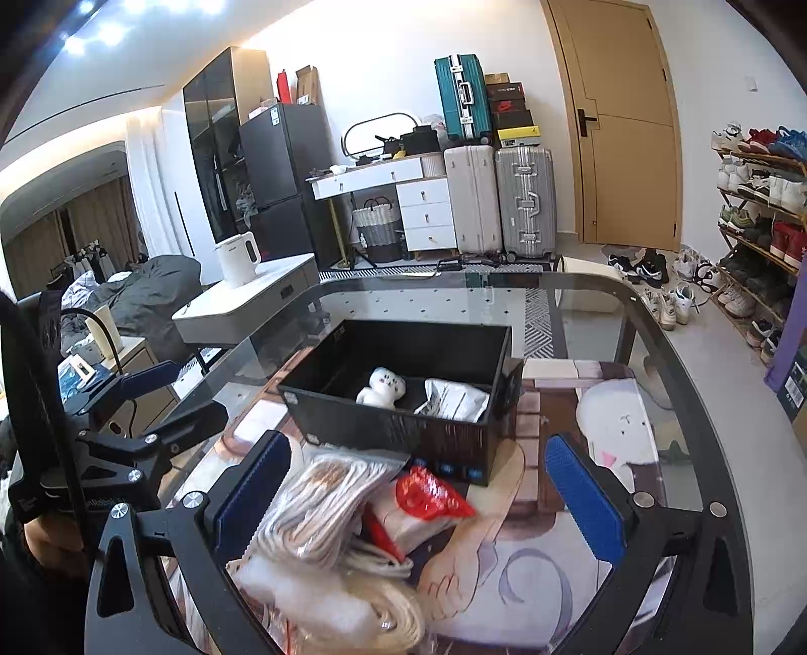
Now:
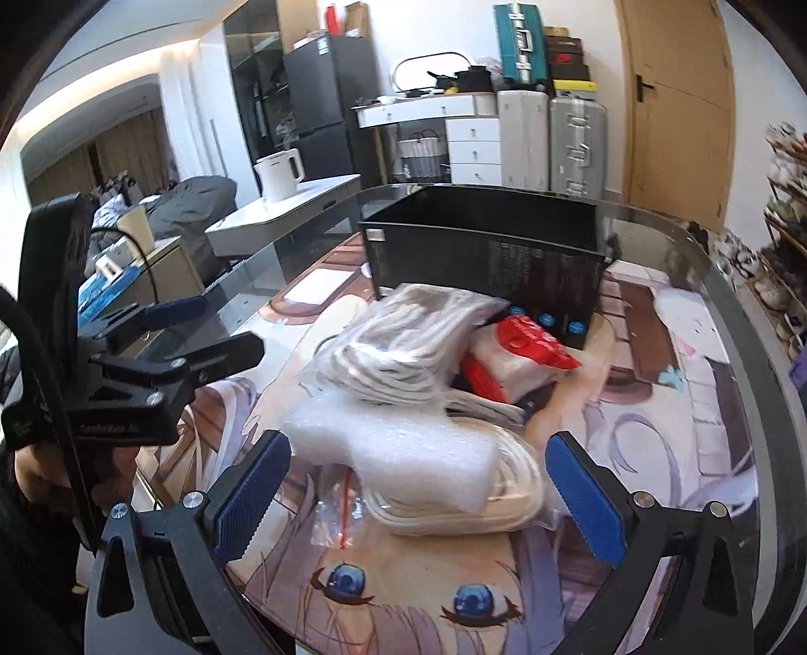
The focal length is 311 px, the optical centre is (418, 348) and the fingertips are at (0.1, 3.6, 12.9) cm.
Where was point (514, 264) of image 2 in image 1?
[406, 431]
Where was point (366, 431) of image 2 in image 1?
[285, 589]
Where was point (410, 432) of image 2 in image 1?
[313, 595]
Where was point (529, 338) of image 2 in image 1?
[424, 495]
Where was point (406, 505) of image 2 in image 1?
[320, 638]
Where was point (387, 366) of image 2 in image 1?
[290, 555]
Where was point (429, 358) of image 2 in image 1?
[318, 551]
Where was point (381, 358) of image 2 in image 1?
[285, 550]
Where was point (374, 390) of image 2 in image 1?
[286, 564]
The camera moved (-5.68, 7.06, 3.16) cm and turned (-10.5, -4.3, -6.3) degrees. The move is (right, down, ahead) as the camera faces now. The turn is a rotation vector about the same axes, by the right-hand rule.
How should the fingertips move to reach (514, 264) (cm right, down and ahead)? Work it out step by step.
Match in image 1: (406, 431)
Lens distortion: too large to triangulate
Depth: about 18.4 cm
Right of the camera: about 6.0 cm
Down from the camera: about -5.3 cm
From the fingertips = (right, down, depth) - fingertips = (6.0, -5.3, 18.4) - (0.1, 3.6, 12.9) = (5.9, -8.9, 5.5) cm
Between the fingers? no
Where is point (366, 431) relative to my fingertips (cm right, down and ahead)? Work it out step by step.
Match in image 1: (285, 589)
Lens distortion: too large to triangulate
Depth: about 11.7 cm
Right of the camera = (x - centre x) * depth / focal length = (366 - 418) * 11.7 / 311 = -2.0 cm
Down from the camera = (y - centre y) * depth / focal length = (431 - 348) * 11.7 / 311 = 3.1 cm
From the fingertips = (right, down, depth) - fingertips = (-2.0, 3.1, 11.7) - (0.1, 3.6, 12.9) = (-2.1, -0.5, -1.2) cm
Between the fingers? maybe
